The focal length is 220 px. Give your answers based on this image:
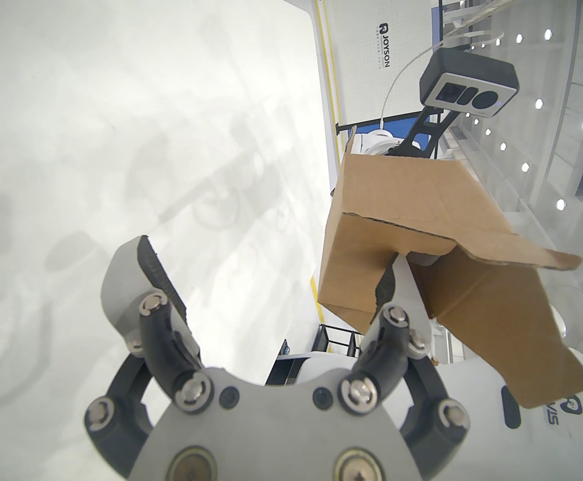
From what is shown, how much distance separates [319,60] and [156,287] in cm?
304.3

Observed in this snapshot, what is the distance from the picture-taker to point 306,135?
50.6 centimetres

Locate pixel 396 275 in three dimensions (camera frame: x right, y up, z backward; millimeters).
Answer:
(55, -15, -101)

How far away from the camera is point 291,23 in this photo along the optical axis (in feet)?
1.316

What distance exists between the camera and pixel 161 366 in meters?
0.064

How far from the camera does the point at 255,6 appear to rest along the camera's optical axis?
0.300 metres

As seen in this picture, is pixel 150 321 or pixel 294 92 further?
pixel 294 92

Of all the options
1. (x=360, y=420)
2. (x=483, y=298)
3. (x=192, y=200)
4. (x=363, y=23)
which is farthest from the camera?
(x=363, y=23)

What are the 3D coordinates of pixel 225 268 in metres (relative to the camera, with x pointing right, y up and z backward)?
(-0.071, -0.032, -0.292)

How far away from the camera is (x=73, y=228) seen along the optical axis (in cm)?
14.3

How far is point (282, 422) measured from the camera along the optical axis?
5.2 cm

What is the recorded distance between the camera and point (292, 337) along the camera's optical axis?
1.962 meters

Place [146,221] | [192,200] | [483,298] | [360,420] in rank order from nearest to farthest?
[360,420] < [483,298] < [146,221] < [192,200]

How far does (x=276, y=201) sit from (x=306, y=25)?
423mm

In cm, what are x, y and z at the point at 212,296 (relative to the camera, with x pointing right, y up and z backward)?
(-8.3, -6.5, -27.1)

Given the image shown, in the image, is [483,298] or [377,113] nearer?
[483,298]

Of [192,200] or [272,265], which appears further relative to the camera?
[272,265]

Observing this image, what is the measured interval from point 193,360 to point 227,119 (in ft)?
0.941

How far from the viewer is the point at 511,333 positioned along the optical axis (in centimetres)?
9.2

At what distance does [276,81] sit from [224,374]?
0.447 metres

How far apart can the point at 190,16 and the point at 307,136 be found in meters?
0.343

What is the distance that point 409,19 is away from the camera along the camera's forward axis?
191.8 centimetres

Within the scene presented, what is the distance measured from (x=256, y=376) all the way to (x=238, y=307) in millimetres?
152
